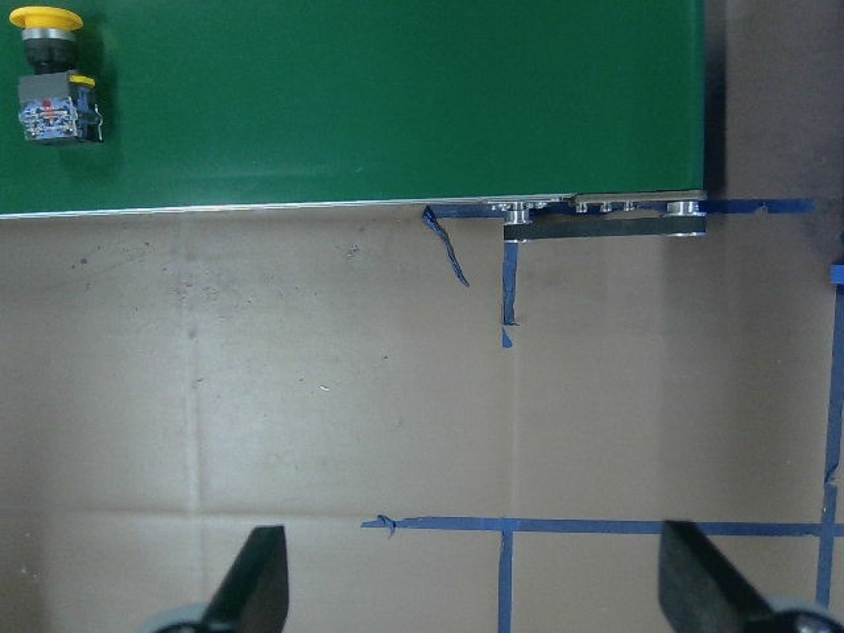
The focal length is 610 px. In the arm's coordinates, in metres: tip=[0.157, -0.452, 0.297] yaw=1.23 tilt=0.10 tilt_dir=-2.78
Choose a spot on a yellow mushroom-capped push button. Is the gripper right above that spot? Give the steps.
Yellow mushroom-capped push button: pixel (21, 20)
Spot straight below the gripper: (469, 379)
Gap right in the image ≈ -0.275 m
Gap up in the image ≈ 0.242 m
Image right, in the arm's axes = (cos(yaw), sin(yaw)) = (cos(1.23), sin(1.23)) = (0.334, 0.942)
Image up, in the arm's axes = (-sin(yaw), cos(yaw)) = (-0.942, 0.334)
Move = gap right · image right + gap up · image up = -0.275 · (0.334, 0.942) + 0.242 · (-0.942, 0.334) = (-0.320, -0.178) m
Target = tip + move = (0.157, -0.452) + (-0.320, -0.178) = (-0.163, -0.630) m
Length of the move = √((-0.320)² + (-0.178)²) = 0.366 m
Lined up (within 0.02 m)? 0.366 ≥ 0.02, so no
